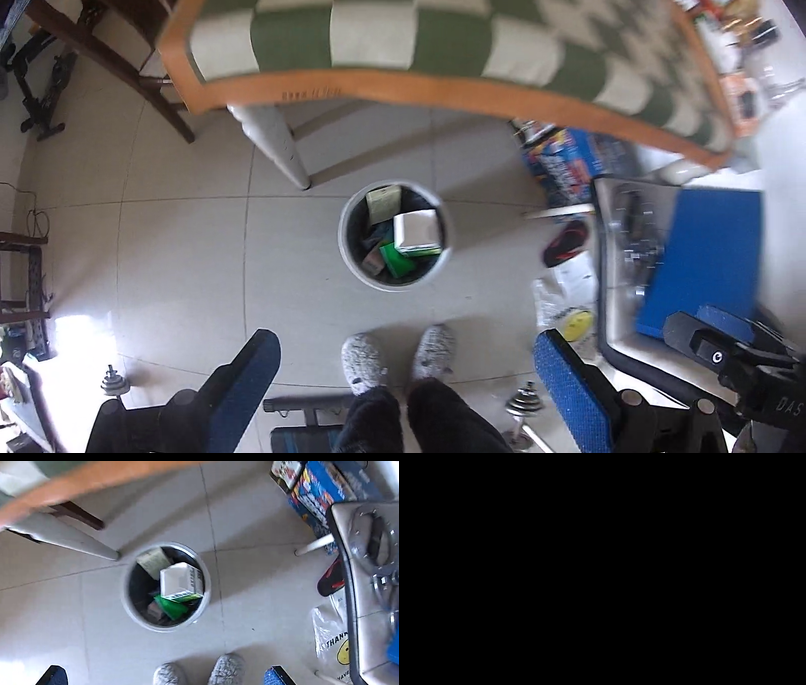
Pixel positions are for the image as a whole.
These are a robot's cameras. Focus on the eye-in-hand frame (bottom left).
gripper opening for the white box @ (179,580) - 11.2 cm.
the round grey trash bin @ (129,608) distance from lens - 66.7 cm.
